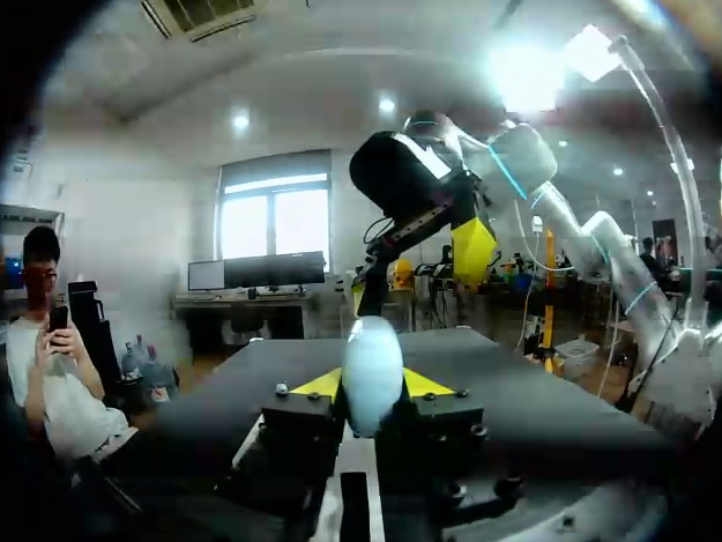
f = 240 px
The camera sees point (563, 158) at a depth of two hundred eighteen centimetres.
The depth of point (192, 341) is two hundred thirty-eight centimetres.
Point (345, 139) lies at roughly two hundred sixty-three centimetres from the camera.
